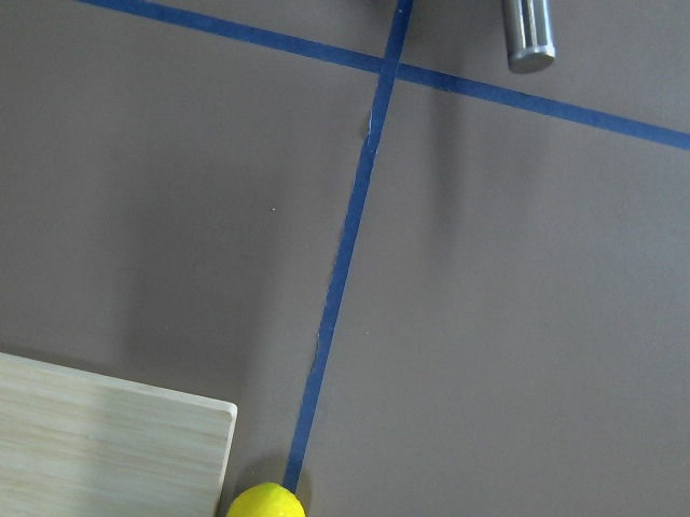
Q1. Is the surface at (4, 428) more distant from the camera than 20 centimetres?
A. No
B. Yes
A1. B.

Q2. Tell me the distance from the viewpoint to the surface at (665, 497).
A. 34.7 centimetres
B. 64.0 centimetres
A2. A.

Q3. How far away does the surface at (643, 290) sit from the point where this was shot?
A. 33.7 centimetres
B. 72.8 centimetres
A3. A.

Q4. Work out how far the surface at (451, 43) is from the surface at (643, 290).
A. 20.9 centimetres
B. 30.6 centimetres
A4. A.

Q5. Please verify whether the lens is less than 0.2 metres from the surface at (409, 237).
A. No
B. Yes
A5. A.

